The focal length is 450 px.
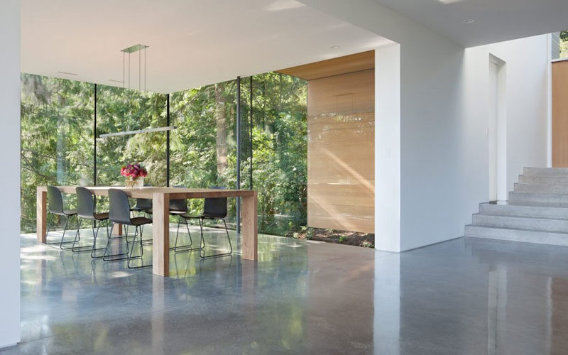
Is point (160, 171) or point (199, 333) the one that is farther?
point (160, 171)

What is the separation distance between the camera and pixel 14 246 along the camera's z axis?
2.50 metres

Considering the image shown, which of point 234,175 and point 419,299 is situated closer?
point 419,299

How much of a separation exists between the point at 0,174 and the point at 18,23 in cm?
86

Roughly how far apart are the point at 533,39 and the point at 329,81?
4.80 meters

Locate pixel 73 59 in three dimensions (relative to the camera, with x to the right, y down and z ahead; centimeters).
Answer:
(-286, -161, 605)

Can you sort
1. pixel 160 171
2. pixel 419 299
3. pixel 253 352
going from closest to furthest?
pixel 253 352, pixel 419 299, pixel 160 171

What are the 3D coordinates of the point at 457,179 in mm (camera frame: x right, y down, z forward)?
(2544, 26, 6523)

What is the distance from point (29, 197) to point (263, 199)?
367 centimetres

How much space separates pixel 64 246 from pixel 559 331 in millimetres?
5498

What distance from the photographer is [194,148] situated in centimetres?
834

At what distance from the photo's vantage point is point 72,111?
7.45 meters

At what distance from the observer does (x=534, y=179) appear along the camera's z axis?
7977 mm

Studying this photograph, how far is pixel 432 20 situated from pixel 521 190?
3893 millimetres

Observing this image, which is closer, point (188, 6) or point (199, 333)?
point (199, 333)

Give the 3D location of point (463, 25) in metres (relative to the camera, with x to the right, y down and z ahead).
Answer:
(2.25, -1.90, 5.58)

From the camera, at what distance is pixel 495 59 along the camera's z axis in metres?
7.79

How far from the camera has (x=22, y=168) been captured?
6965mm

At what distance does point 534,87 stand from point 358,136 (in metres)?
4.59

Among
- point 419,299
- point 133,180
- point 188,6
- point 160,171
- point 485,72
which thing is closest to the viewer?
point 419,299

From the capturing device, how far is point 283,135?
7.36 metres

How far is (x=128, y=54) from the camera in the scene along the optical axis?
5.87 metres

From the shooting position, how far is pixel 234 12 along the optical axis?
14.1ft
